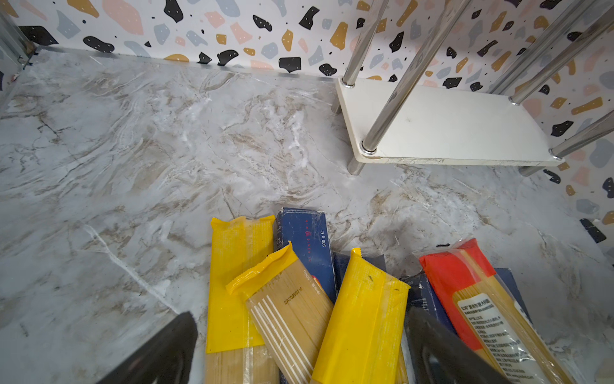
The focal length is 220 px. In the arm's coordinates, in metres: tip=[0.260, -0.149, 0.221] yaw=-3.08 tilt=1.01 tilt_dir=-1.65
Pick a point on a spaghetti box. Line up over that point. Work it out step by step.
Spaghetti box: at (301, 224)
Where the gripper would land: (271, 329)
Error right in the picture ≈ 0.037 m
Error up in the picture ≈ 0.124 m
Picture right, in the arm's axes = (cos(yaw), sin(yaw)) = (cos(-3.08), sin(-3.08)) = (-0.998, -0.062)
Picture up, in the arm's axes = (-sin(yaw), cos(yaw)) = (0.062, -0.998)
Move = error right × picture right + error up × picture up = 0.037 × (-0.998, -0.062) + 0.124 × (0.062, -0.998) = (-0.029, -0.126) m
Goal = tip + move = (0.260, -0.149) + (-0.029, -0.126) = (0.231, -0.275) m
Distance to move = √((-0.029)² + (-0.126)²) = 0.129 m
Lined up already (within 0.02 m)? 0.129 ≥ 0.02, so no
